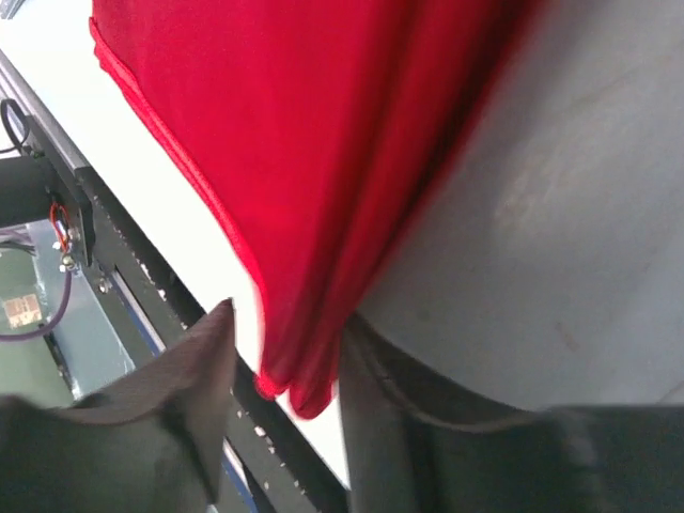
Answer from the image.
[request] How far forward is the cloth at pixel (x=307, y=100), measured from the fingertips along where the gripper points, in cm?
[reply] ~3.7 centimeters.
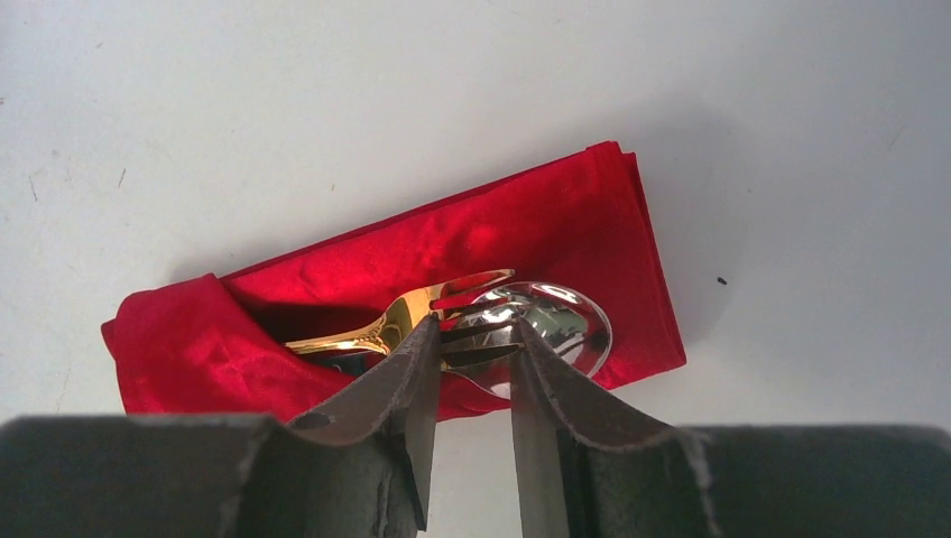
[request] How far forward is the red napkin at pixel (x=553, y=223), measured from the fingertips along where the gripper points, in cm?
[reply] ~2.8 centimeters.
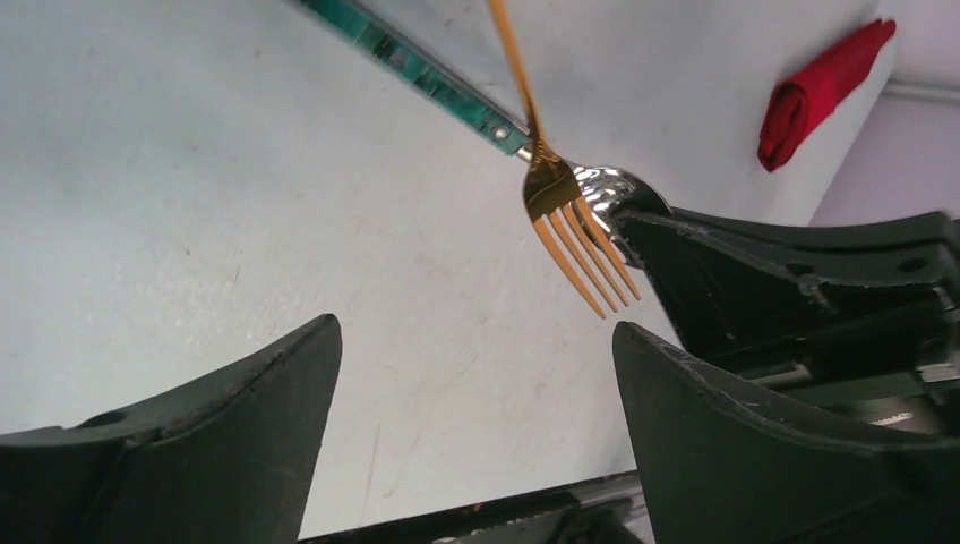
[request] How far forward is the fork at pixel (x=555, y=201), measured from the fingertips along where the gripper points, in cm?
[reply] ~6.8 centimeters.
